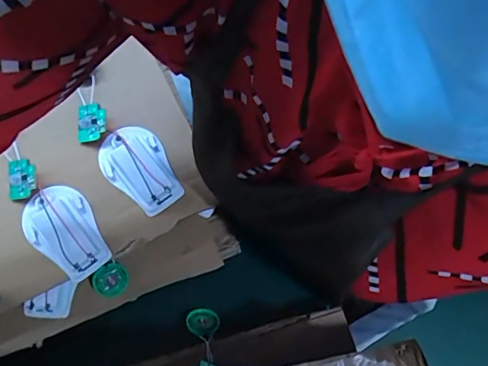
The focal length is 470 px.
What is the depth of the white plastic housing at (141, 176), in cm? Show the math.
Edges: (111, 132), (168, 207)
Actual size ≈ 7.9 cm
Size in the image = √((168 - 111)² + (207 - 132)²) = 94 px
Distance = focal length × actual size / size in the image = 470 × 7.9 / 94 = 39.5 cm
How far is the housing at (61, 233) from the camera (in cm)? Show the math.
Edges: (36, 193), (96, 270)
Actual size ≈ 7.9 cm
Size in the image = √((96 - 36)² + (270 - 193)²) = 98 px
Distance = focal length × actual size / size in the image = 470 × 7.9 / 98 = 37.9 cm
